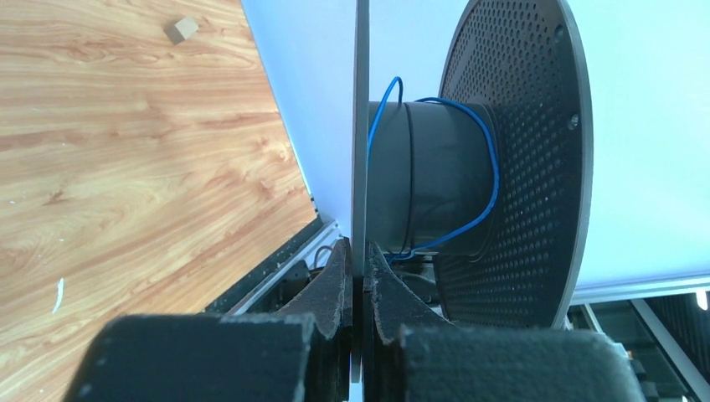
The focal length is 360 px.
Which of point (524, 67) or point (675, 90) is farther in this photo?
point (675, 90)

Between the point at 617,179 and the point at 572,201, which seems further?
the point at 617,179

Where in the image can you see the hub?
[436, 176]

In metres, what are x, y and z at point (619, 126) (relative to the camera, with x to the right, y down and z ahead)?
(0.497, -0.151, 0.690)

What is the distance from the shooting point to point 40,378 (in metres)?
0.332

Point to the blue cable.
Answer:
(495, 167)

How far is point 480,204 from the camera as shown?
201 mm

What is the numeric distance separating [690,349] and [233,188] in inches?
208.59

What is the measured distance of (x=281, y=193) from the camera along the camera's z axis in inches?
29.91

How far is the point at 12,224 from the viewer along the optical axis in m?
0.338

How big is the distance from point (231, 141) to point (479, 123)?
543mm

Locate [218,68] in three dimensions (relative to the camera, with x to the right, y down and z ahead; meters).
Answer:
(-0.263, -0.249, 0.659)

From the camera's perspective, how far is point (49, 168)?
1.233ft

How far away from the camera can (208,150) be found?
1.939 ft

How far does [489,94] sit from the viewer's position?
0.680ft

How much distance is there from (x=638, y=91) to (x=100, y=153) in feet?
2.855

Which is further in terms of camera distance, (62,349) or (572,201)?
(62,349)

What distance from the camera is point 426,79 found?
0.788 metres

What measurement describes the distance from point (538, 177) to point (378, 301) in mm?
113
